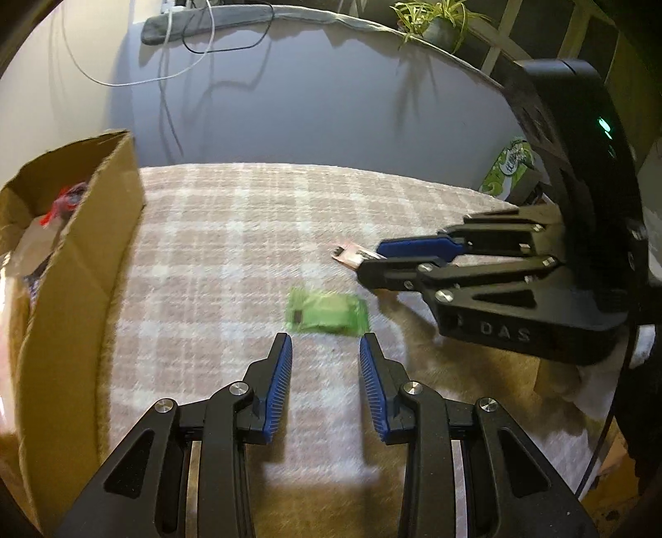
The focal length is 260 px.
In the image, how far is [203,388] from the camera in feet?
0.345

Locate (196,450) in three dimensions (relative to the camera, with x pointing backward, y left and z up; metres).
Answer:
(-0.086, 0.060, -0.081)

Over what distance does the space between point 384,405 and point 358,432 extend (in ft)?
0.159

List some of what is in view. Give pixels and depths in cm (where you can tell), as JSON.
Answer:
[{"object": "cardboard box", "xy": [83, 265]}, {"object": "wall", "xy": [153, 103], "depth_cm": 40.3}, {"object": "green candy packet", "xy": [327, 315], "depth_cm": 14.4}, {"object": "green carton", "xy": [511, 172], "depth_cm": 64.0}]

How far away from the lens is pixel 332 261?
0.551 feet

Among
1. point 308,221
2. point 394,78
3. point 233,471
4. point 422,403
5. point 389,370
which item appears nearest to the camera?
point 233,471

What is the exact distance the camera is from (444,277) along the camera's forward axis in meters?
0.105

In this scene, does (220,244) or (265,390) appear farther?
(220,244)

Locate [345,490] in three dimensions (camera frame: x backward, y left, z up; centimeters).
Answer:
(-8.8, -0.9, -10.1)

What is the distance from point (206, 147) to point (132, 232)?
0.538 metres

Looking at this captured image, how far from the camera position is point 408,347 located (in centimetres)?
14.3

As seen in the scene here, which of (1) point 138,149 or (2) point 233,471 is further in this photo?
(1) point 138,149

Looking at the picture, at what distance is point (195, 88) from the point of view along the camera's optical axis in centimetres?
41.4

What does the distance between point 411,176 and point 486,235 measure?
2.299ft

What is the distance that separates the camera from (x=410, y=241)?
15.5 cm

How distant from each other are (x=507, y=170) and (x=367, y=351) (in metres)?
0.897

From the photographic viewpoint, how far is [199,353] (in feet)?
0.377

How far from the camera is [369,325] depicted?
146 mm
